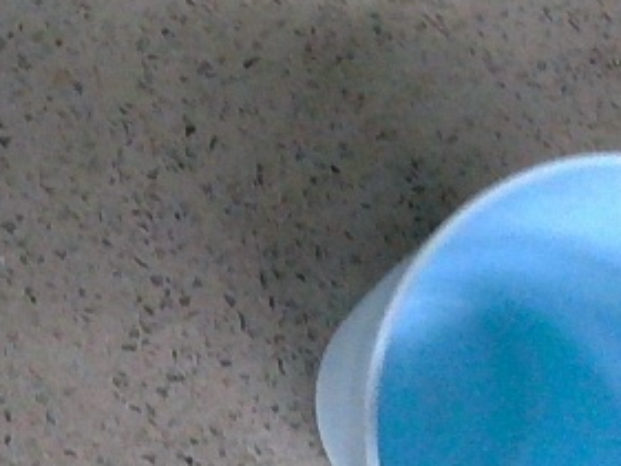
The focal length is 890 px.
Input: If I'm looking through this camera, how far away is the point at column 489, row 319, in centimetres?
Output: Somewhere near 20.8 cm.
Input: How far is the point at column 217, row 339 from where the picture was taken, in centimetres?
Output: Roughly 19.8 cm.
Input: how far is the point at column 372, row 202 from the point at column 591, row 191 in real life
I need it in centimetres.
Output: 7.8 cm or so.
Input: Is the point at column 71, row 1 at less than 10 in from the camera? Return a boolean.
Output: True
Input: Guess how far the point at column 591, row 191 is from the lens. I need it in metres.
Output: Roughly 0.139 m from the viewpoint.
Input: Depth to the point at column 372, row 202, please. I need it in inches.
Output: About 8.3 in from the camera.
